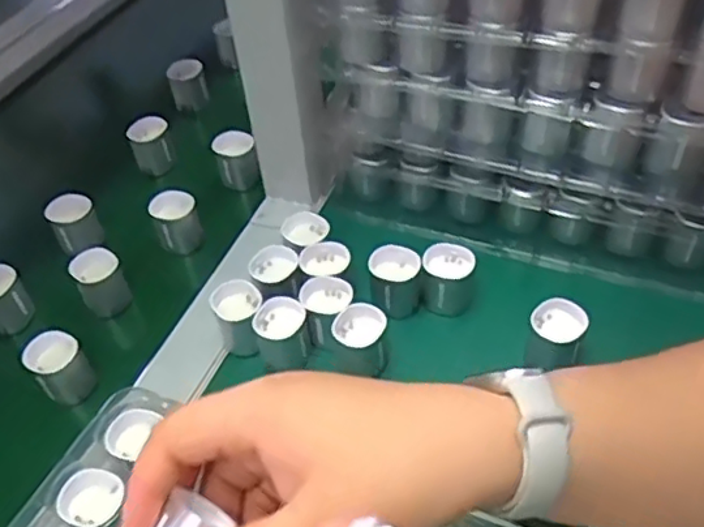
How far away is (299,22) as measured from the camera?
0.43 meters

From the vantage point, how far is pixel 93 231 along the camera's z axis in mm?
510

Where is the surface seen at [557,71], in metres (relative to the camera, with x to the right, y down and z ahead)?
(0.117, -0.110, 0.416)

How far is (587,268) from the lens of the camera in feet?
1.54

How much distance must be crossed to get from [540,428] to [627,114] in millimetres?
210

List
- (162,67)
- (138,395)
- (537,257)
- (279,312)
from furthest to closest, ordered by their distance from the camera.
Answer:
(162,67), (537,257), (279,312), (138,395)

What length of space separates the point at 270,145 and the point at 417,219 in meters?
0.11

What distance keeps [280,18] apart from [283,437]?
0.867 ft

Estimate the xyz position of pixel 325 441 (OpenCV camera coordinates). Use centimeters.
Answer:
(-1.0, 6.4, 26.1)

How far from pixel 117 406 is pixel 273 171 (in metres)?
0.20

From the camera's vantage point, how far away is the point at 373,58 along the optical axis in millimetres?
434

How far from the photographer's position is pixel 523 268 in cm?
48.1

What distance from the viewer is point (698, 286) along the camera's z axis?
1.478ft

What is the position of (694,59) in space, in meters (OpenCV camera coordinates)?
(0.168, -0.100, 0.357)

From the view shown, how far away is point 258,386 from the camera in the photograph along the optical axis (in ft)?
0.90

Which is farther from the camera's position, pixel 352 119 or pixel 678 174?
pixel 352 119

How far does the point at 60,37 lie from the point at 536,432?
0.92 meters

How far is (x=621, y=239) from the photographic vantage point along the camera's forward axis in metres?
0.47

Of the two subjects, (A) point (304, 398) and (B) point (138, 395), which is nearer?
(A) point (304, 398)

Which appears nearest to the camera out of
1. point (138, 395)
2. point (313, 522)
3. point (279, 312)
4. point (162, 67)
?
point (313, 522)

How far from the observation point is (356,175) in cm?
51.0

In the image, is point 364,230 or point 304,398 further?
point 364,230

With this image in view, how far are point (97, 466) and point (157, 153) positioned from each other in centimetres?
28.2
